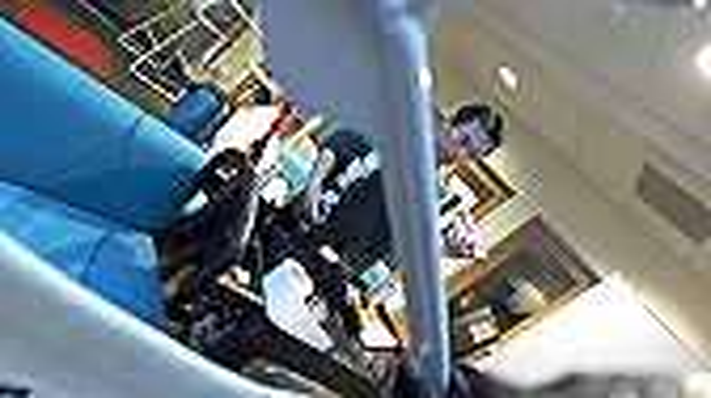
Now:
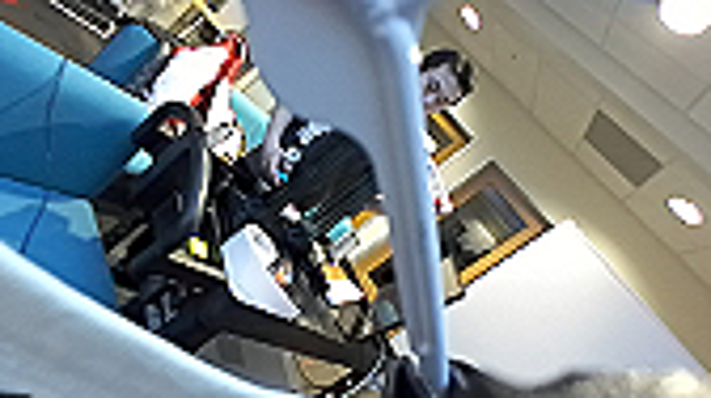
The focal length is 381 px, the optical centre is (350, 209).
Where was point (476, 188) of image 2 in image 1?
[520, 243]
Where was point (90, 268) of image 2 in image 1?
[146, 295]
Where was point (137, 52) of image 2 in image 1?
[201, 112]
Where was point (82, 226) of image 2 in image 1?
[144, 257]
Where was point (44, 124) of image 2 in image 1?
[122, 167]
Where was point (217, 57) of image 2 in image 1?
[269, 116]
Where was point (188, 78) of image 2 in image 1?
[242, 133]
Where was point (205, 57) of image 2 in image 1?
[258, 116]
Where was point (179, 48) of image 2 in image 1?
[237, 108]
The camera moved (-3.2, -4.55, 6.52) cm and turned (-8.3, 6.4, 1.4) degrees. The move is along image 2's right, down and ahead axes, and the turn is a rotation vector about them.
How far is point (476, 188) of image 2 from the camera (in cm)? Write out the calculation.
Same point in image 1: (520, 243)
Lens distortion: small
With the camera's turn undone = (520, 243) rotated by (8.3, -6.4, -1.4) degrees = (471, 184)
Shift in x = 471 - 476 = -5 px, too small to triangulate
Depth ≈ 390.2 cm
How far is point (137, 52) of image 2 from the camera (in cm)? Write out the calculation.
Same point in image 1: (201, 112)
Lens distortion: small
With the camera's turn undone = (201, 112) rotated by (8.3, -6.4, -1.4) degrees = (137, 48)
Shift in y = 48 - 52 = -4 px, too small to triangulate
Depth ≈ 167.1 cm
